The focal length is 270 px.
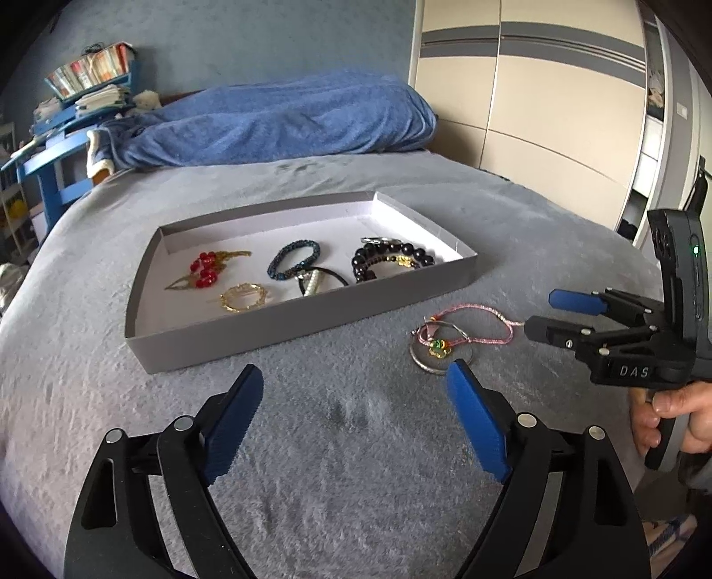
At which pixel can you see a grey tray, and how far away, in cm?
(303,312), 17.5 cm

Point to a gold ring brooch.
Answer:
(244, 297)

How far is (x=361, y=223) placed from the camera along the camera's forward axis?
351mm

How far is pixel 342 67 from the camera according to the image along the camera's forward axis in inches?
54.89

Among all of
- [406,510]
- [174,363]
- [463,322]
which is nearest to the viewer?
[406,510]

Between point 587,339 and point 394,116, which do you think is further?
point 394,116

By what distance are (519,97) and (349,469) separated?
1.67 meters

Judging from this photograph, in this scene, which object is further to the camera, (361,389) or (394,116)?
(394,116)

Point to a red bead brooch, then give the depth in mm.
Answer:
(205, 270), 237 mm

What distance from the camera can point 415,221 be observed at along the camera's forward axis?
1.027ft

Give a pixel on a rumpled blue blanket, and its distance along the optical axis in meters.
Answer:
(276,120), 0.811 meters

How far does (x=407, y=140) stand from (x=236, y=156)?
0.65 metres

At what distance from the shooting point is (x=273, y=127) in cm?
81.2

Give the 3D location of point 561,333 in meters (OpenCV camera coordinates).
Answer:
(0.135, 0.026, 0.142)

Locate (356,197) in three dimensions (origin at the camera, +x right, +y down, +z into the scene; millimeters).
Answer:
(1, -131, 359)

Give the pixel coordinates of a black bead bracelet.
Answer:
[394, 256]

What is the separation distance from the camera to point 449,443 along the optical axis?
131 mm

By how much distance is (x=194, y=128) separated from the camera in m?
0.72

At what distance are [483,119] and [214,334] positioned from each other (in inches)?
69.13

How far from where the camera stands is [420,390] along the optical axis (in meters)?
0.16

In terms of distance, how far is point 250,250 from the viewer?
0.28m

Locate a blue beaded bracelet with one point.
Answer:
[294, 259]

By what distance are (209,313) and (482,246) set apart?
1.085 ft
